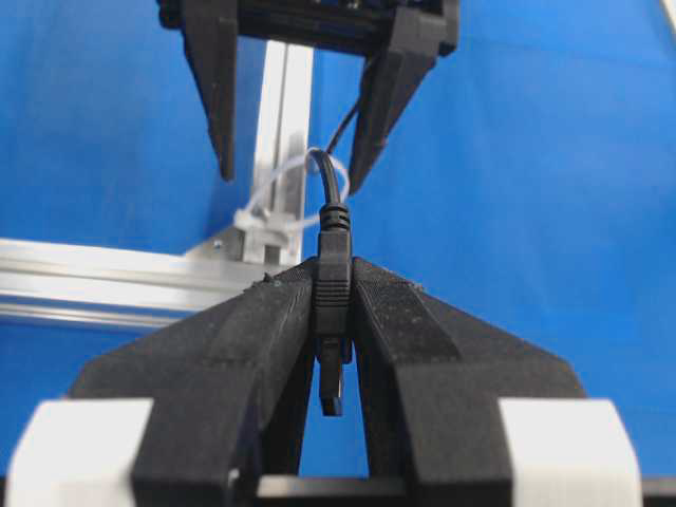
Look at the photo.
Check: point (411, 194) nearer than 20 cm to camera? no
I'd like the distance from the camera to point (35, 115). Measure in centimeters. From where the picture was taken, point (35, 115) is about 39.6 cm away.
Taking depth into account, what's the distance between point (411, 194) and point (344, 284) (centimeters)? The estimated distance from point (344, 284) to point (411, 194) is 27.5 cm.
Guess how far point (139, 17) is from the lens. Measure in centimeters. In this image, the depth of point (139, 17) is roughly 46.3 cm.
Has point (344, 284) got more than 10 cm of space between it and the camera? yes
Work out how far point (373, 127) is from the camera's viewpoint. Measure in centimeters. Seen from the camera, point (373, 127) lies at a depth of 25.6 cm.
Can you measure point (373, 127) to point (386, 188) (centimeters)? The estimated distance from point (386, 188) to point (373, 127) is 15.3 cm.
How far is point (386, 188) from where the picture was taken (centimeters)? Relative to the camera, point (386, 188) sits at a depth of 40.8 cm.
